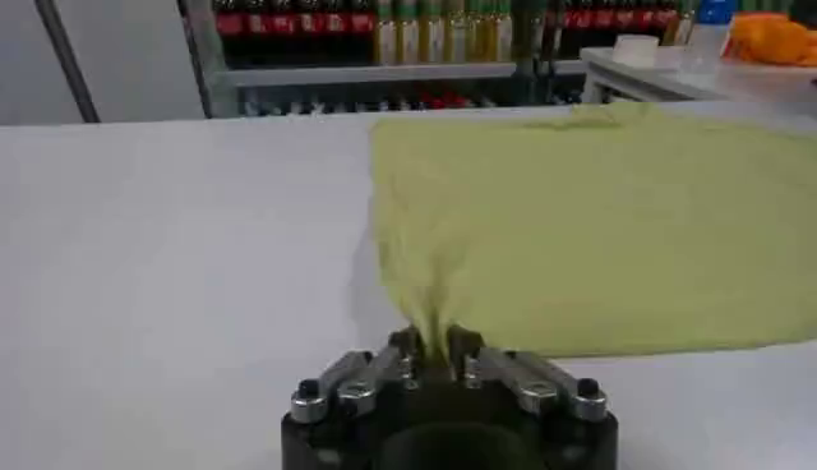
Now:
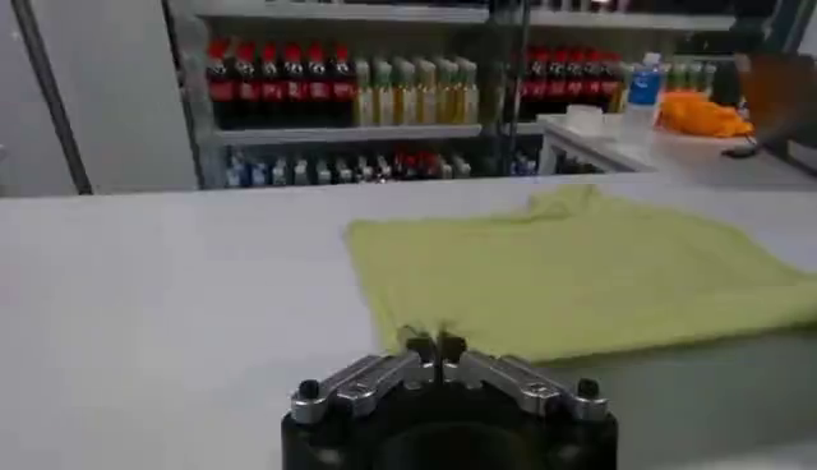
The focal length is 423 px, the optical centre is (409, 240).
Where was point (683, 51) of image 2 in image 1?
out of view
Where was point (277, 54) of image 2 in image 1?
out of view
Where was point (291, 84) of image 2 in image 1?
[305, 16]
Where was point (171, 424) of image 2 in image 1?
[112, 384]
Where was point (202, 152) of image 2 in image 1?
[211, 96]
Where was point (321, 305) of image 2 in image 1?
[324, 240]
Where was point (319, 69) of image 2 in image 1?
[336, 1]
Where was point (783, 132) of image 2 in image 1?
out of view
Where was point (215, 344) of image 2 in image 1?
[186, 283]
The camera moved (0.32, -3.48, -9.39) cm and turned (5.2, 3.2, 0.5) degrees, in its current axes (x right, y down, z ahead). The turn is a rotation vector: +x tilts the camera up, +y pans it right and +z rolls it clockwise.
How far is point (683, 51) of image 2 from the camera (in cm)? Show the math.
Same point in image 1: out of view, so can't triangulate
Estimated depth ≈ 177.2 cm
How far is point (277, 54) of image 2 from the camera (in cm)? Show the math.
Same point in image 1: out of view, so can't triangulate
Estimated depth ≈ 130.9 cm
